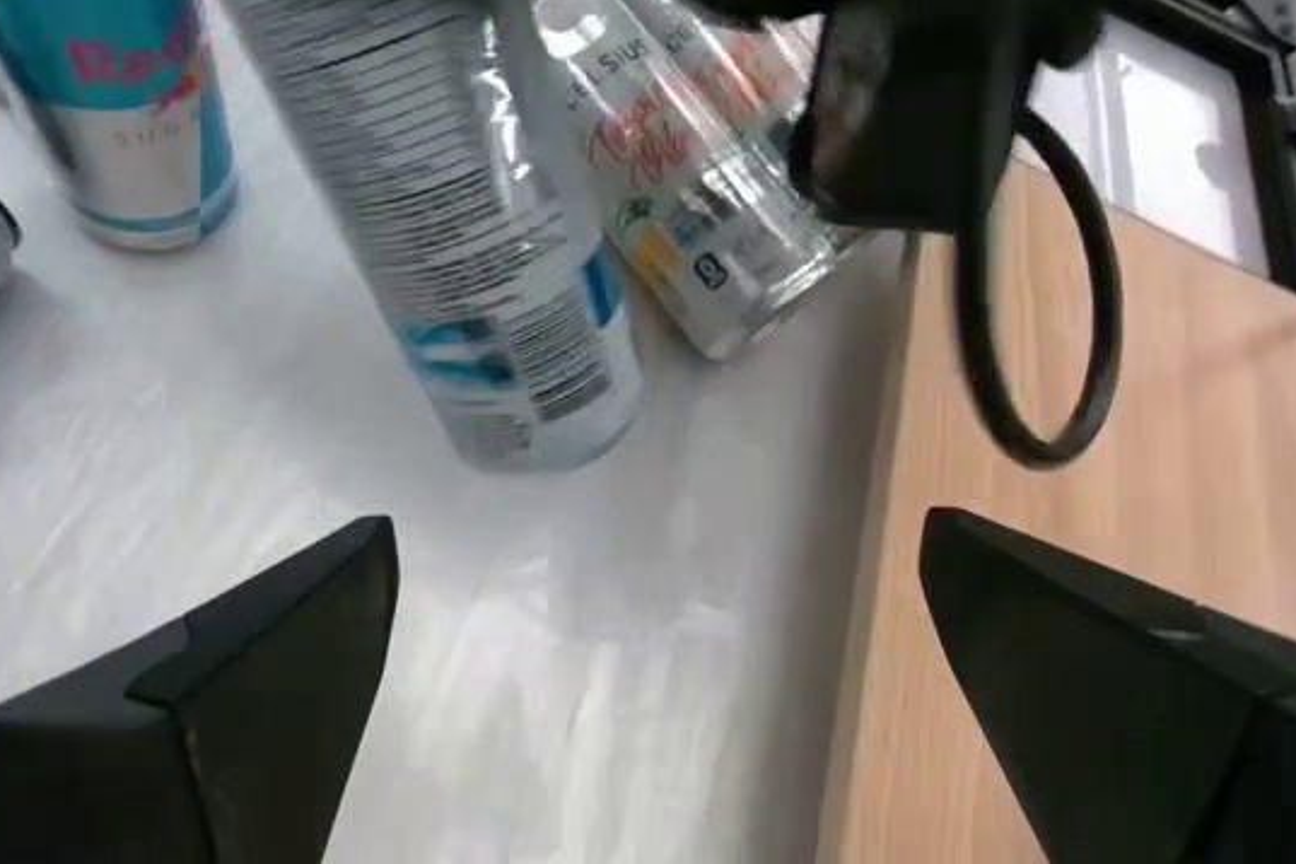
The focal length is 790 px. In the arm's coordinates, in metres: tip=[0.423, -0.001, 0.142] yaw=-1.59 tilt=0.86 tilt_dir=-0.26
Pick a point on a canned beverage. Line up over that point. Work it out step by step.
Canned beverage: at (401, 90)
Spot straight below the gripper: (493, 697)
Offset right in the image ≈ -0.045 m
Offset up in the image ≈ 0.087 m
Image right, in the arm's axes = (cos(yaw), sin(yaw)) = (cos(-1.59), sin(-1.59)) = (-0.019, -1.000)
Image up, in the arm's axes = (-sin(yaw), cos(yaw)) = (1.000, -0.019)
Move = offset right * image right + offset up * image up = -0.045 * (-0.019, -1.000) + 0.087 * (1.000, -0.019) = (0.088, 0.043) m
Target = tip + move = (0.423, -0.001) + (0.088, 0.043) = (0.511, 0.042) m
Length of the move = sqrt(0.088^2 + 0.043^2) = 0.098 m
Lined up before the move (within 0.02 m)? 0.098 >= 0.02, so no
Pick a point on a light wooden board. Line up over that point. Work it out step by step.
Light wooden board: at (1205, 498)
Spot straight below the gripper: (493, 697)
Offset right in the image ≈ 0.243 m
Offset up in the image ≈ 0.069 m
Image right, in the arm's axes = (cos(yaw), sin(yaw)) = (cos(-1.59), sin(-1.59)) = (-0.019, -1.000)
Image up, in the arm's axes = (-sin(yaw), cos(yaw)) = (1.000, -0.019)
Move = offset right * image right + offset up * image up = 0.243 * (-0.019, -1.000) + 0.069 * (1.000, -0.019) = (0.064, -0.244) m
Target = tip + move = (0.423, -0.001) + (0.064, -0.244) = (0.487, -0.245) m
Length of the move = sqrt(0.064^2 + (-0.244)^2) = 0.252 m
Lined up before the move (within 0.02 m)? 0.252 >= 0.02, so no
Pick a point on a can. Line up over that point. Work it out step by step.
Can: at (107, 66)
Spot straight below the gripper: (493, 697)
Offset right in the image ≈ -0.113 m
Offset up in the image ≈ 0.126 m
Image right, in the arm's axes = (cos(yaw), sin(yaw)) = (cos(-1.59), sin(-1.59)) = (-0.019, -1.000)
Image up, in the arm's axes = (-sin(yaw), cos(yaw)) = (1.000, -0.019)
Move = offset right * image right + offset up * image up = -0.113 * (-0.019, -1.000) + 0.126 * (1.000, -0.019) = (0.128, 0.111) m
Target = tip + move = (0.423, -0.001) + (0.128, 0.111) = (0.551, 0.110) m
Length of the move = sqrt(0.128^2 + 0.111^2) = 0.169 m
Lined up before the move (within 0.02 m)? 0.169 >= 0.02, so no
